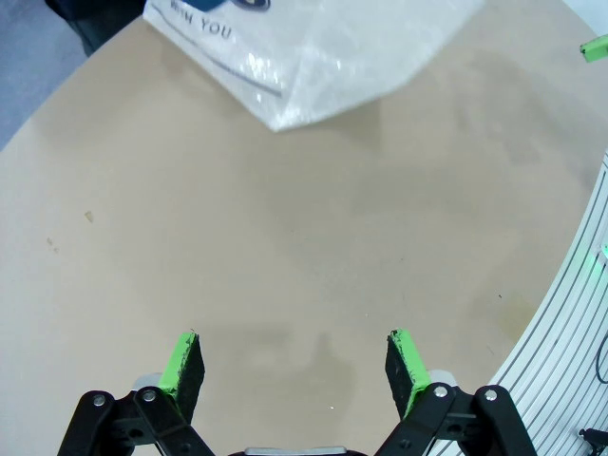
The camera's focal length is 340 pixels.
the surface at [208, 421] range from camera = 28cm
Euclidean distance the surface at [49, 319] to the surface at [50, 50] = 163cm
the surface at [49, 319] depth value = 29cm
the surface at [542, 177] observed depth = 35cm
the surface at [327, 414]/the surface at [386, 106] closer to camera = the surface at [327, 414]
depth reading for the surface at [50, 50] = 119cm
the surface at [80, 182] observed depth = 32cm
